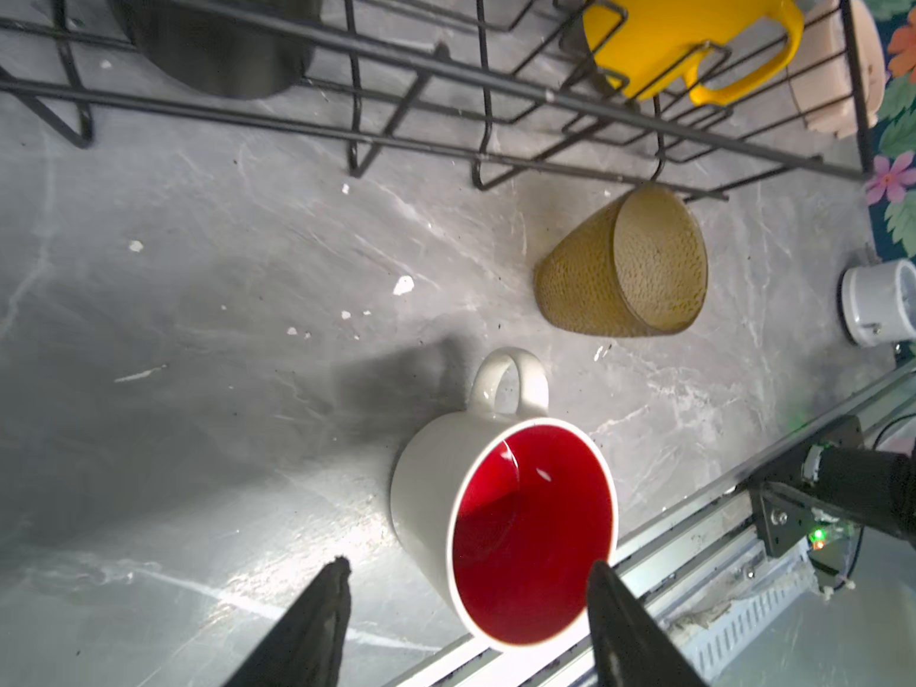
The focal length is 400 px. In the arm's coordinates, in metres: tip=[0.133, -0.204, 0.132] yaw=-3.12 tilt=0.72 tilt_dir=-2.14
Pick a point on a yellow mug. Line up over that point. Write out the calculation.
Yellow mug: pixel (667, 28)
Going straight down, the gripper lands at: (357, 491)
Gap right in the image ≈ 0.149 m
Gap up in the image ≈ 0.242 m
Image right, in the arm's axes = (cos(yaw), sin(yaw)) = (cos(-3.12), sin(-3.12)) = (-1.000, -0.022)
Image up, in the arm's axes = (-sin(yaw), cos(yaw)) = (0.022, -1.000)
Move = gap right × image right + gap up × image up = 0.149 × (-1.000, -0.022) + 0.242 × (0.022, -1.000) = (-0.144, -0.245) m
New position = tip + move = (0.133, -0.204) + (-0.144, -0.245) = (-0.011, -0.449) m
Length of the move = √((-0.144)² + (-0.245)²) = 0.284 m
Lined up before the move (within 0.02 m)? 0.284 ≥ 0.02, so no
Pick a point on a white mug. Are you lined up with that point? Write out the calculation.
White mug: pixel (502, 489)
Going straight down, the gripper lands at: (357, 491)
Gap right in the image ≈ 0.080 m
Gap up in the image ≈ -0.004 m
Image right, in the arm's axes = (cos(yaw), sin(yaw)) = (cos(-3.12), sin(-3.12)) = (-1.000, -0.022)
Image up, in the arm's axes = (-sin(yaw), cos(yaw)) = (0.022, -1.000)
Move = gap right × image right + gap up × image up = 0.080 × (-1.000, -0.022) + (-0.004) × (0.022, -1.000) = (-0.080, 0.002) m
New position = tip + move = (0.133, -0.204) + (-0.080, 0.002) = (0.053, -0.202) m
Length of the move = √((-0.080)² + 0.002²) = 0.080 m
Lined up (within 0.02 m)? 0.080 ≥ 0.02, so no
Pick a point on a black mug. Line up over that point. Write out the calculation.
Black mug: pixel (229, 60)
Going straight down, the gripper lands at: (357, 491)
Gap right in the image ≈ -0.063 m
Gap up in the image ≈ 0.161 m
Image right, in the arm's axes = (cos(yaw), sin(yaw)) = (cos(-3.12), sin(-3.12)) = (-1.000, -0.022)
Image up, in the arm's axes = (-sin(yaw), cos(yaw)) = (0.022, -1.000)
Move = gap right × image right + gap up × image up = -0.063 × (-1.000, -0.022) + 0.161 × (0.022, -1.000) = (0.067, -0.160) m
New position = tip + move = (0.133, -0.204) + (0.067, -0.160) = (0.200, -0.364) m
Length of the move = √(0.067² + (-0.160)²) = 0.173 m
Lined up before the move (within 0.02 m)? 0.173 ≥ 0.02, so no
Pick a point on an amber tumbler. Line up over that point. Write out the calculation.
Amber tumbler: pixel (593, 274)
Going straight down, the gripper lands at: (357, 491)
Gap right in the image ≈ 0.099 m
Gap up in the image ≈ 0.103 m
Image right, in the arm's axes = (cos(yaw), sin(yaw)) = (cos(-3.12), sin(-3.12)) = (-1.000, -0.022)
Image up, in the arm's axes = (-sin(yaw), cos(yaw)) = (0.022, -1.000)
Move = gap right × image right + gap up × image up = 0.099 × (-1.000, -0.022) + 0.103 × (0.022, -1.000) = (-0.097, -0.105) m
New position = tip + move = (0.133, -0.204) + (-0.097, -0.105) = (0.036, -0.309) m
Length of the move = √((-0.097)² + (-0.105)²) = 0.143 m
Lined up before the move (within 0.02 m)? 0.143 ≥ 0.02, so no
